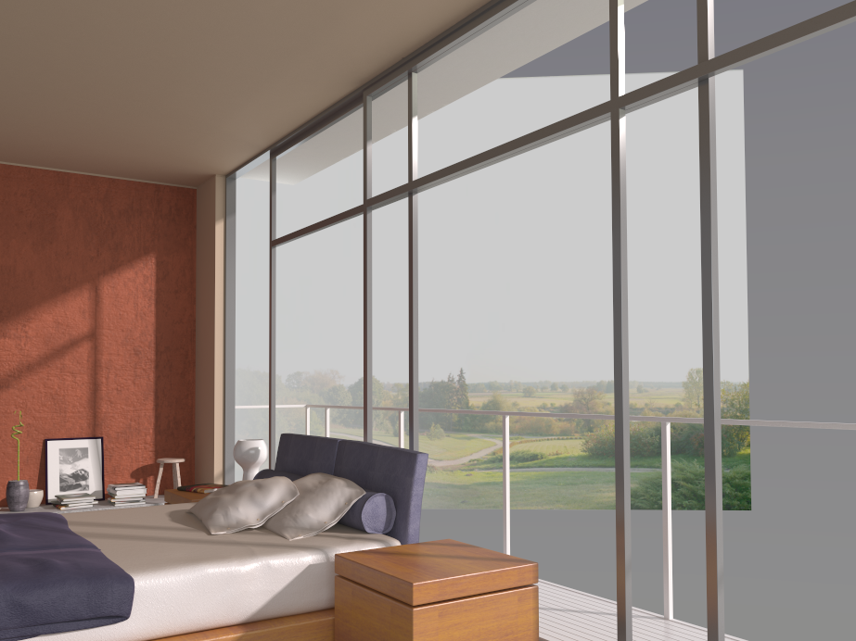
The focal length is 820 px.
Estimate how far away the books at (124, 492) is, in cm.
702.5
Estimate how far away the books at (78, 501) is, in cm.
681.4
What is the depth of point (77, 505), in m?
6.81
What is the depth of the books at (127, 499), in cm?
700.5
